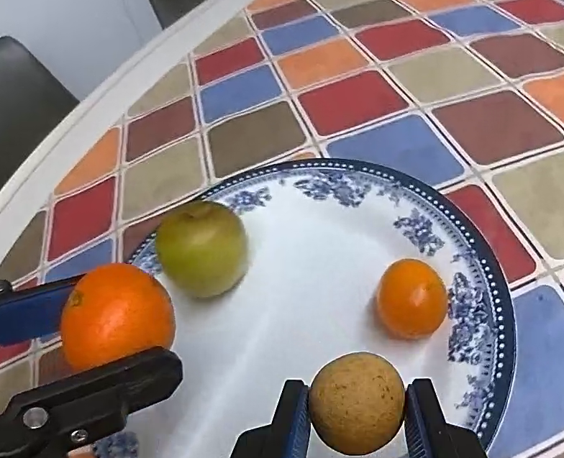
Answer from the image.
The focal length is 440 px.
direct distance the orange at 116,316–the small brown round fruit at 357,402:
2.9 inches
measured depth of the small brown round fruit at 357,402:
4.0 inches
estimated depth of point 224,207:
8.8 inches
